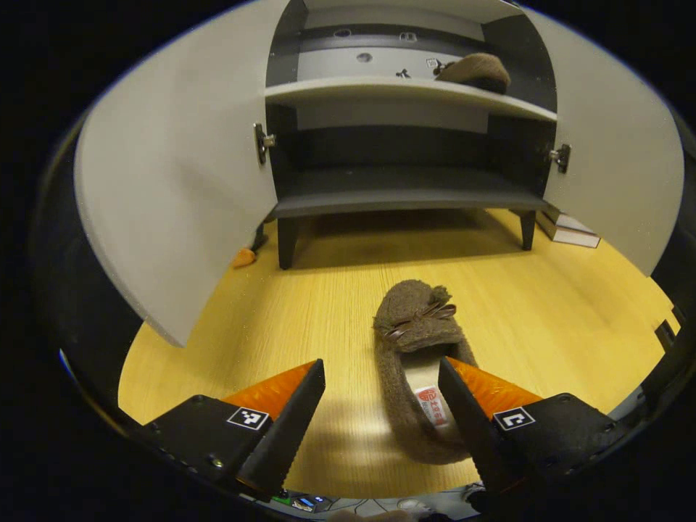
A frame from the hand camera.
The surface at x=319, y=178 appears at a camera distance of 39.4 cm.
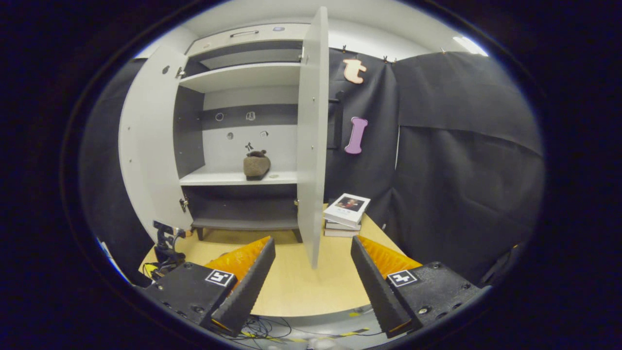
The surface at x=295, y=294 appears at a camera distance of 34.7 cm.
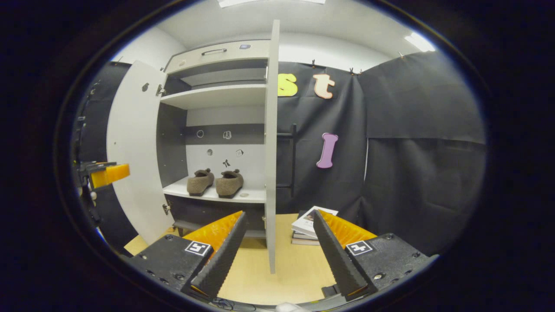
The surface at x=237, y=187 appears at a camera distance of 51.6 cm.
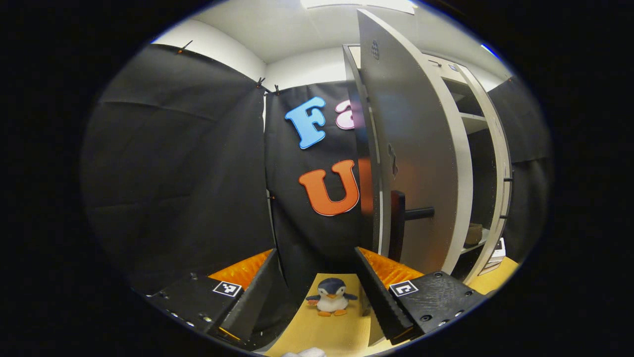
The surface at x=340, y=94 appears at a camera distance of 91.5 cm.
